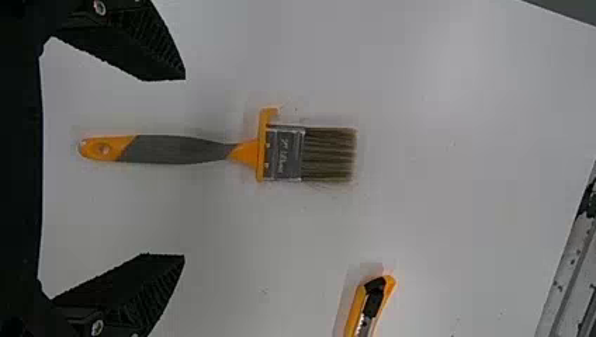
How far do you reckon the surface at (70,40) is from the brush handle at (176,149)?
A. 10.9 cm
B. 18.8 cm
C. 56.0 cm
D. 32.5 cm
A
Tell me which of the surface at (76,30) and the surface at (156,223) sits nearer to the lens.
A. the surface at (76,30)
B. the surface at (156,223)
A
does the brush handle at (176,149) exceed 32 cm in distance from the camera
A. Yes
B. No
B
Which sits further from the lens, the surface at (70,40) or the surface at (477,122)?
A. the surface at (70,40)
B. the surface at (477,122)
B
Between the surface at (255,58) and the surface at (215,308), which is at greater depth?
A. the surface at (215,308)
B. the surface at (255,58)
A
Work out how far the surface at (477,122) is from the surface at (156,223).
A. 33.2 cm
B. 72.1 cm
A
